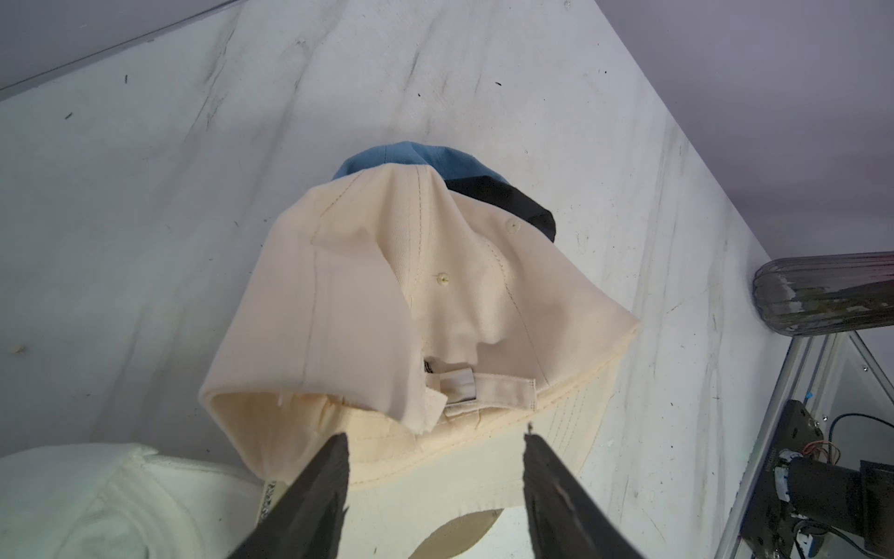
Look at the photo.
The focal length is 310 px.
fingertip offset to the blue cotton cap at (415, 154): left by 0.8 in; up by 2.2 in; forward by 8.2 in
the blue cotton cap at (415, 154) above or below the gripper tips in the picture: above
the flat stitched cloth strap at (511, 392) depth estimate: 7.2 in
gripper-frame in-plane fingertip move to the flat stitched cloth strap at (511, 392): right by 1.6 in; down by 2.0 in
